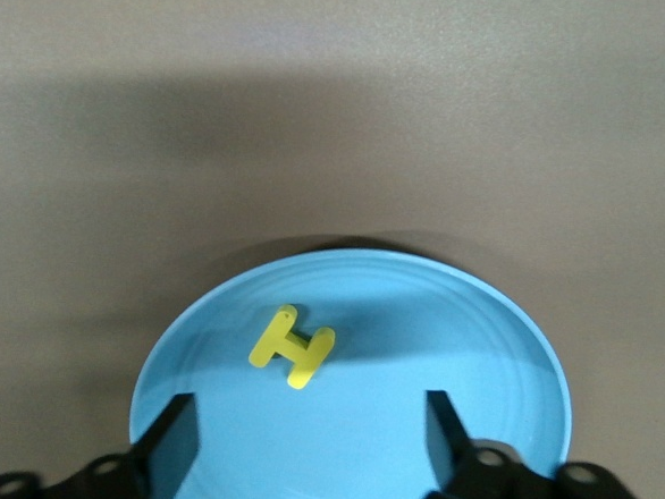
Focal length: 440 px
Of the point at [219, 83] and the point at [321, 388], the shallower in depth is the point at [219, 83].
The point at [448, 293] and the blue plate seen at [497, 343] sit about 36 mm from each other.
From the lens, the blue plate seen at [497, 343] is about 198 mm away.
The 3D distance between the point at [186, 383] and the point at [167, 483] comes to 80 mm.
The camera sees the point at [448, 293] at a depth of 187 mm.
From the point at [219, 83] to the point at [119, 337] it is 125 mm.
From the viewpoint of this photo, the point at [119, 337] is 207 mm away.
The camera depth at the point at [592, 443] is 229 mm.
